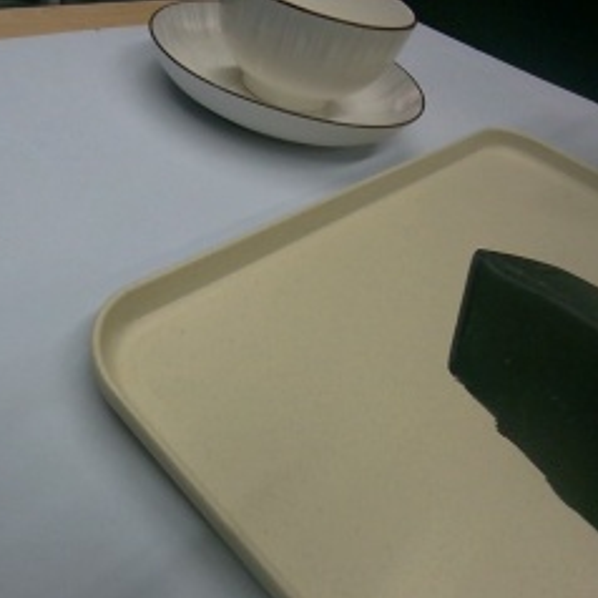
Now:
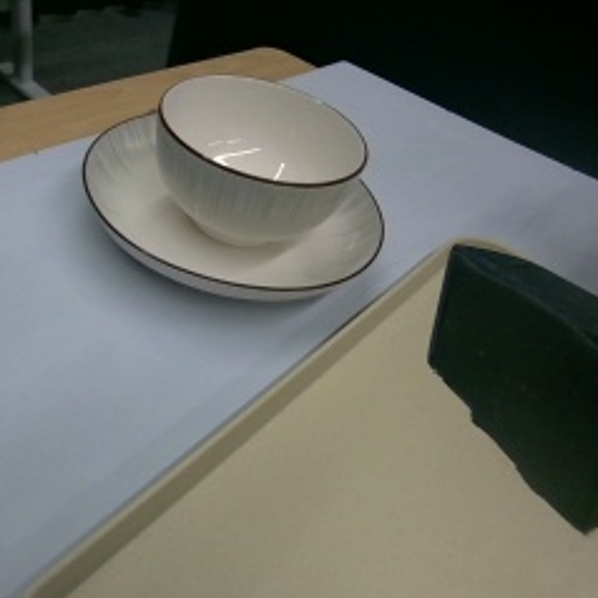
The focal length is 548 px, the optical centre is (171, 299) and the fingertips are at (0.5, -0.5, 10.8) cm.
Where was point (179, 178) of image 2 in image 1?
[244, 28]
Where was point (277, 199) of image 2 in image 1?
[336, 39]
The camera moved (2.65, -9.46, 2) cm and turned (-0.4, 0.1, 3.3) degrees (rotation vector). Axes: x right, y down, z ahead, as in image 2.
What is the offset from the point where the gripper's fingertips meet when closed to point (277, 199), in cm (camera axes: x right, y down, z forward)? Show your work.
In image 1: (336, 39)
Lens distortion: small
Without the rotation = (336, 39) rotated by (0.4, -0.1, -3.3) degrees = (320, 25)
Parallax in y = 25 - 199 = -174 px
Pixels from centre = 25 - 299 = -274 px
Depth = (focal length · move down - pixels from centre · move ahead) / parallax = (548 · (-9.46) - (-274) · 2) / (-174) = (-5184.08 - (-548)) / (-174) = -4636.08 / (-174) = 26.6 cm
Right of the camera = (x - centre x) · depth / focal length = (277 - 171) · 26.6 / 548 = 5.1 cm
Down from the camera = (y - centre y) · depth / focal length = (199 - 299) · 26.6 / 548 = -4.9 cm
From the fingertips = (right, down, depth) - fingertips = (5.1, -4.9, 26.6) - (0.5, -0.5, 10.8) = (4.6, -4.4, 15.8) cm
Is that point where the fingertips would close? no
